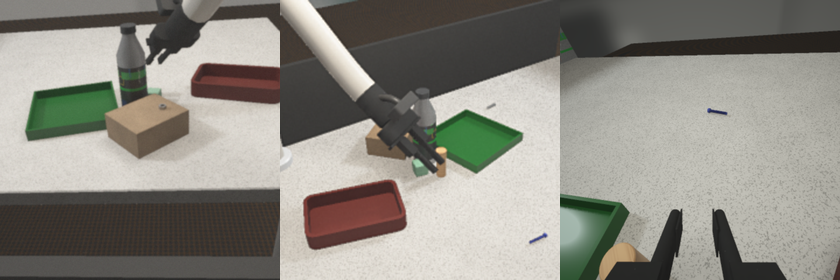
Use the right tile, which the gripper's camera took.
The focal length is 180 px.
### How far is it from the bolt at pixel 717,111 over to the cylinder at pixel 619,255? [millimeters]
269mm

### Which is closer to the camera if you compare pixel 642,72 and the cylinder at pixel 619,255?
The cylinder at pixel 619,255

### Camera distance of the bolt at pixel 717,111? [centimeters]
33.4cm

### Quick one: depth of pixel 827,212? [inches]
7.1in

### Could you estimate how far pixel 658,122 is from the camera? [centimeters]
34.5cm

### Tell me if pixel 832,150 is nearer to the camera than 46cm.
Yes

